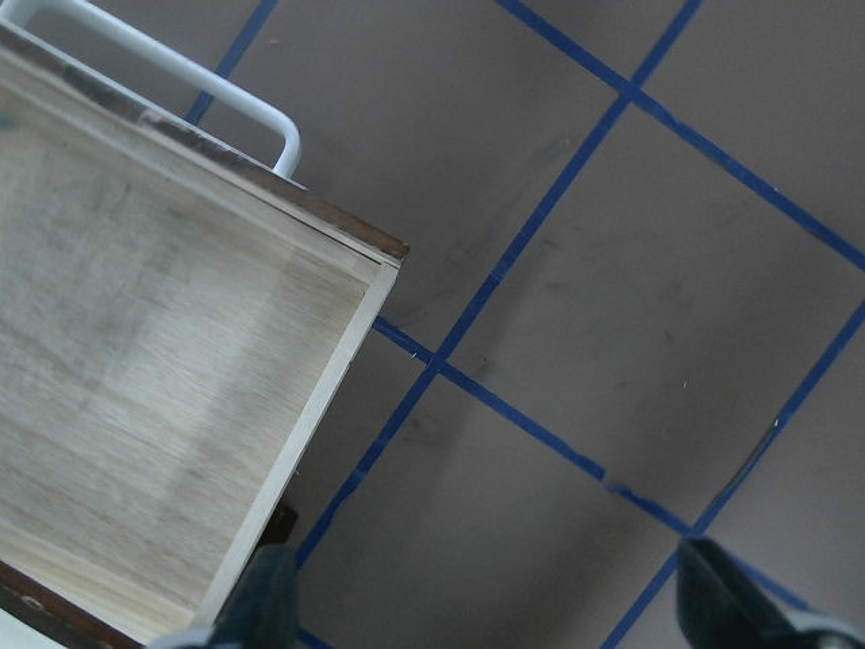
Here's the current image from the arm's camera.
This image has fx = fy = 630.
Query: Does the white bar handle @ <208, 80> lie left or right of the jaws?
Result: left
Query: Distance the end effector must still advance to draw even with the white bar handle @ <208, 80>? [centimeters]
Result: 18.0
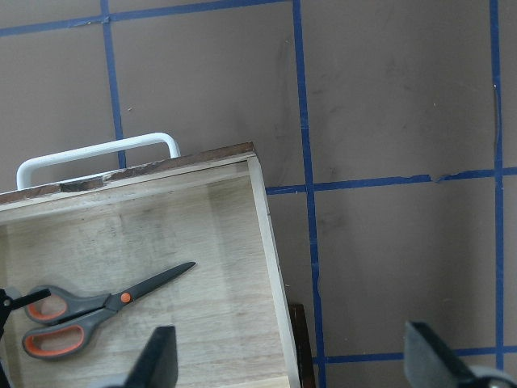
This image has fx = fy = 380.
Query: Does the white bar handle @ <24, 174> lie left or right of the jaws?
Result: left
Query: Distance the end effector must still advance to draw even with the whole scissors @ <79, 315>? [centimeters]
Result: 21.6
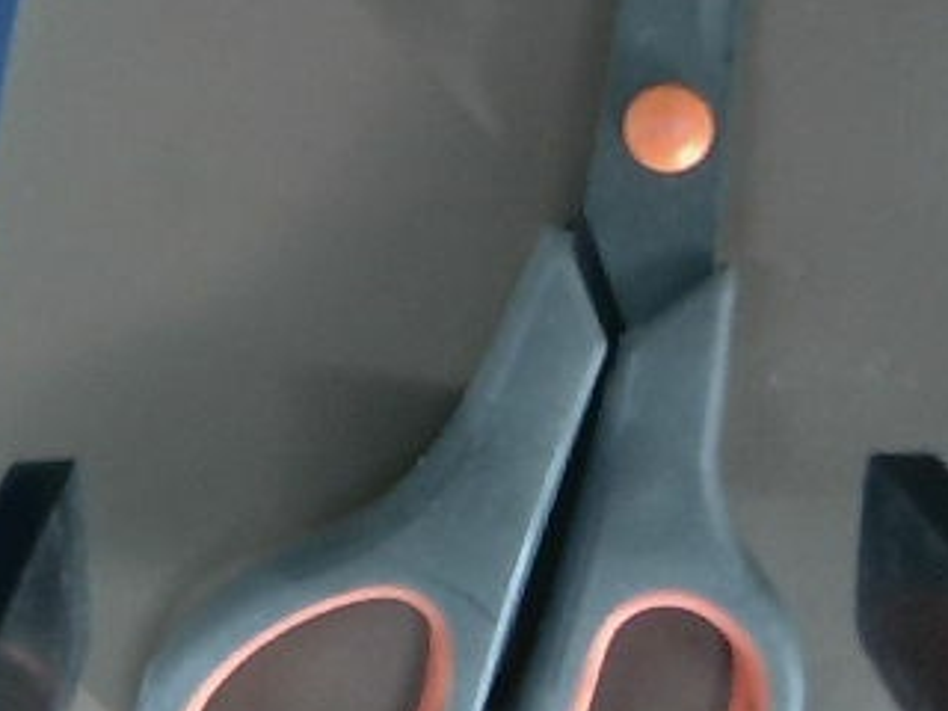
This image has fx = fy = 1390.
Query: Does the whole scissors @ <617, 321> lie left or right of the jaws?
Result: right
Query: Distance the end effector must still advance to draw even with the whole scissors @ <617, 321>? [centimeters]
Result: 0.8
